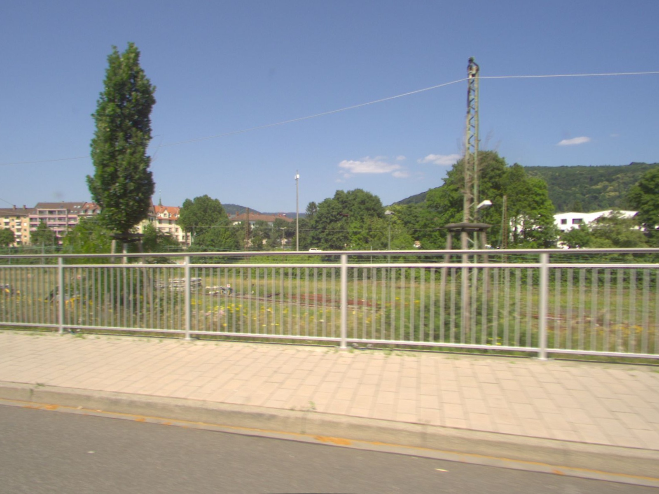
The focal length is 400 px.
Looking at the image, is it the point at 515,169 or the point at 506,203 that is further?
the point at 515,169

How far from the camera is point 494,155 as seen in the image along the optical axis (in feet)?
22.7

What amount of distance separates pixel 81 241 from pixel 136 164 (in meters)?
1.92

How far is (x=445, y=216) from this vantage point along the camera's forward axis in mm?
79723

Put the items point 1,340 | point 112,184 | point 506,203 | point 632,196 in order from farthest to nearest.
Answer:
point 632,196 > point 506,203 > point 112,184 > point 1,340

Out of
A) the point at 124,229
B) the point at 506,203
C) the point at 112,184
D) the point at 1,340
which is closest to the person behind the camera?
the point at 1,340

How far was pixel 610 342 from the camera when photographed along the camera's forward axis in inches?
223

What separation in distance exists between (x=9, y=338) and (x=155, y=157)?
4199 millimetres

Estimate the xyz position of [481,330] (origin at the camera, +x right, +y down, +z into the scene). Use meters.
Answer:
(2.30, 1.23, 6.28)

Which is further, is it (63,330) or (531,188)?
(531,188)

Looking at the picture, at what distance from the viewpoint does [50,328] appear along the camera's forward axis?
23.2 feet

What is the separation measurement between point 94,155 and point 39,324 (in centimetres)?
359

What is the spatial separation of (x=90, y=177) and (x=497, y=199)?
80.5 meters

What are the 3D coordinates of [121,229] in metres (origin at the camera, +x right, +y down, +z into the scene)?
(-4.59, -0.38, 8.69)

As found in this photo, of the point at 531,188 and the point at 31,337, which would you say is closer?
the point at 31,337

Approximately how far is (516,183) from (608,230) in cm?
1654

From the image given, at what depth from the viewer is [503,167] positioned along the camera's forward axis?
81646 mm

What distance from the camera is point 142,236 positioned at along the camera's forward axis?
8834 mm

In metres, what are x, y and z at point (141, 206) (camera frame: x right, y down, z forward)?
(-4.04, -0.83, 8.50)

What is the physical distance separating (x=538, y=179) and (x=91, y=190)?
8464cm

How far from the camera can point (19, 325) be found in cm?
732

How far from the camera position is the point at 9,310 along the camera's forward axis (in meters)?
7.94

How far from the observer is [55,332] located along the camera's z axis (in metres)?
6.55
